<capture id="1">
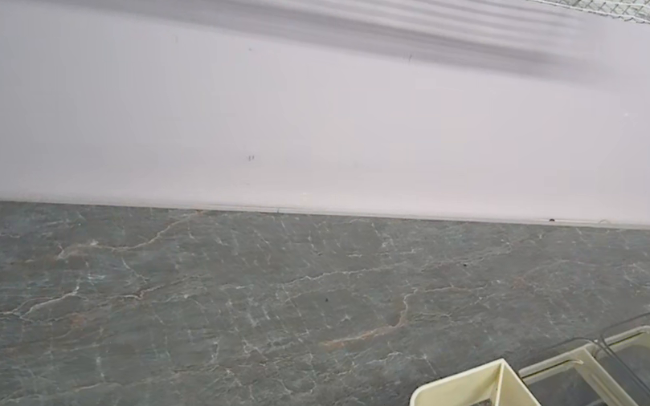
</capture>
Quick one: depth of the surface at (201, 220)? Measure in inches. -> 23.2
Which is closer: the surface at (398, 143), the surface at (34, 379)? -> surface at (34, 379)
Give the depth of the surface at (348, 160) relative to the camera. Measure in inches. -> 25.1
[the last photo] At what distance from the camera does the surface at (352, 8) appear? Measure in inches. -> 22.4
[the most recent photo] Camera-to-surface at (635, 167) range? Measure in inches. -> 26.8
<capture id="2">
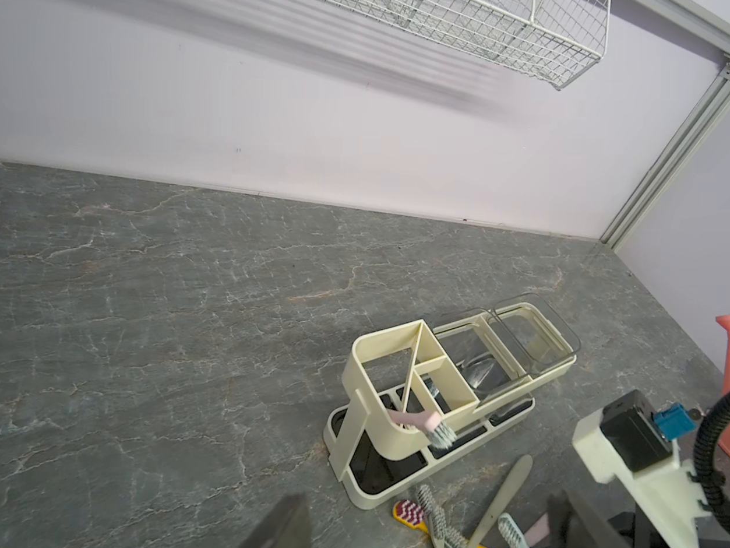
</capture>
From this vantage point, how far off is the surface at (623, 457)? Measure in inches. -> 7.8
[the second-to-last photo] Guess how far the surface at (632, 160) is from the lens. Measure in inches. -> 26.6
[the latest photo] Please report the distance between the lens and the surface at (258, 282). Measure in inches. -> 18.4
